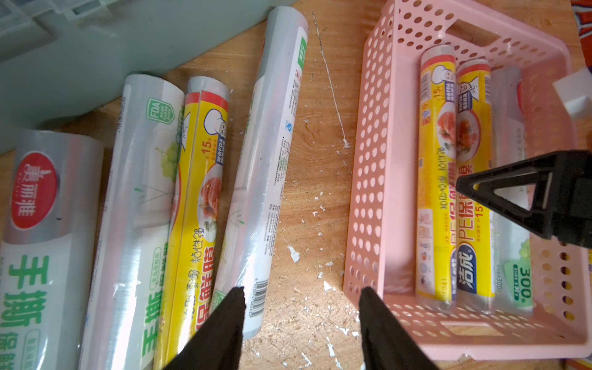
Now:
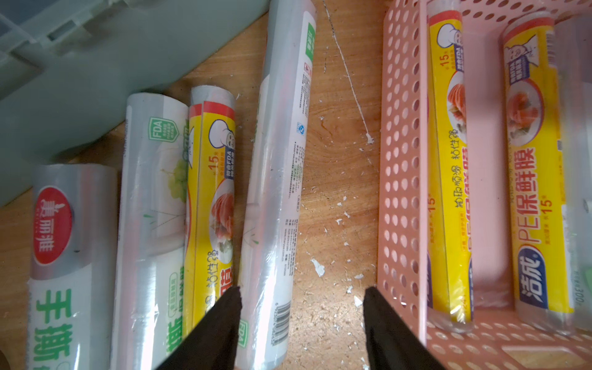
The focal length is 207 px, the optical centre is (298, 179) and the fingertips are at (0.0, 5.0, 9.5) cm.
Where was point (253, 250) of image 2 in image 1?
[238, 230]
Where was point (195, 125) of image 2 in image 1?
[192, 111]
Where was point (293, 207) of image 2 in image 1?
[277, 194]
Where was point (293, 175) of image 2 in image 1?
[279, 166]
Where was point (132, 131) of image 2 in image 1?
[129, 108]
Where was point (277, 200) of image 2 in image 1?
[263, 186]
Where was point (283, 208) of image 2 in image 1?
[268, 194]
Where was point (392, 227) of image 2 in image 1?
[360, 219]
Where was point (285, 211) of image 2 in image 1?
[270, 196]
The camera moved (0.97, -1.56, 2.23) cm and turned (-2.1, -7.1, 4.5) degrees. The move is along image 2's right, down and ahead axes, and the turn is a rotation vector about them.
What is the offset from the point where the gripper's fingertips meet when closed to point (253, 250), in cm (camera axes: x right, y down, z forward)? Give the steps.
Same point in image 1: (238, 230)
Lens distortion: small
With the camera's turn undone = (238, 230) rotated by (2.1, 7.1, -4.5) degrees = (269, 224)
Parallax in y = 224 - 250 = -26 px
Pixels from centre = 224 - 179 = 45 px
Depth = (focal length * move down - pixels from centre * move ahead) / parallax = (207 * (-1.56) - 45 * 2.23) / (-26) = (-322.92 - 100.35) / (-26) = -423.27 / (-26) = 16.3 cm
Right of the camera ~ -3.5 cm
Down from the camera ~ 5.3 cm
From the fingertips = (right, down, depth) - fingertips = (-3.5, 5.3, 16.3) - (0.0, 5.0, 9.5) = (-3.5, 0.3, 6.8) cm
Is that point where the fingertips would close? no
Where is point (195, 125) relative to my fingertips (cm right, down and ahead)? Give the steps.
Same point in image 1: (192, 111)
Lens distortion: small
With the camera's turn undone = (192, 111) rotated by (2.1, 7.1, -4.5) degrees = (217, 114)
Parallax in x = 217 - 195 = 22 px
Pixels from centre = 217 - 298 = -81 px
Depth = (focal length * move right - pixels from centre * move ahead) / parallax = (207 * 0.97 - (-81) * 2.23) / 22 = (200.79 - (-180.63)) / 22 = 381.42 / 22 = 17.3 cm
Right of the camera ~ -8.6 cm
Down from the camera ~ -4.2 cm
From the fingertips = (right, down, depth) - fingertips = (-8.6, -4.2, 17.3) - (0.0, 5.0, 9.5) = (-8.6, -9.2, 7.8) cm
Is that point where the fingertips would close? no
